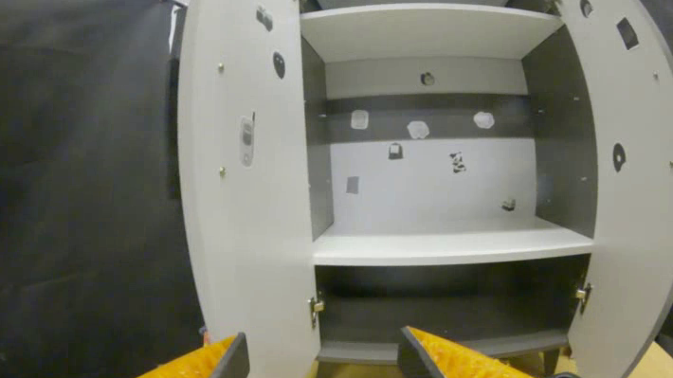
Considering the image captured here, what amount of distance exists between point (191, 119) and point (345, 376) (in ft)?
1.958

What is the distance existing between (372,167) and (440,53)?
13.51 inches

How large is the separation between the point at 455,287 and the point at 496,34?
2.032 feet

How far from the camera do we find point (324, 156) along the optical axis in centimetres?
61.2

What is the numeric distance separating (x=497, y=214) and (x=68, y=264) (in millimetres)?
1131

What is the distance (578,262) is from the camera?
36.7 cm

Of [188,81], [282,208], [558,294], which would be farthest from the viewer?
[558,294]

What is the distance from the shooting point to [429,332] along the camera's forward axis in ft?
1.514

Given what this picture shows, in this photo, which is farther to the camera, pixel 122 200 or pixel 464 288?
pixel 122 200

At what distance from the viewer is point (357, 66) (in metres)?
0.650

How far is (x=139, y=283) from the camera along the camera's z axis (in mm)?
776

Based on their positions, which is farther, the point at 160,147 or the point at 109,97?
the point at 160,147

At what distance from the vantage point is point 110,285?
67.9cm

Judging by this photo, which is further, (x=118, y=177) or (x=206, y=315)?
(x=118, y=177)

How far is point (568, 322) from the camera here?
35.5 centimetres

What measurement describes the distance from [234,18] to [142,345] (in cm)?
106.6

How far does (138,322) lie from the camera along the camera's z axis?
0.737m

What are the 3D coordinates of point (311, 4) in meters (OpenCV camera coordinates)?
(-0.047, -0.433, 0.514)

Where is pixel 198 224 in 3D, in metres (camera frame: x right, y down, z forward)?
(-0.090, 0.025, 0.183)

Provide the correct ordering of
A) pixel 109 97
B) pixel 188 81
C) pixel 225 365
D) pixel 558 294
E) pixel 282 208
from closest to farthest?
1. pixel 225 365
2. pixel 188 81
3. pixel 282 208
4. pixel 558 294
5. pixel 109 97

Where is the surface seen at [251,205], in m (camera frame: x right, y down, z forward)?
(-0.075, 0.016, 0.259)

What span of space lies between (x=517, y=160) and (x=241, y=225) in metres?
0.633

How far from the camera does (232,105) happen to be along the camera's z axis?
0.744 ft
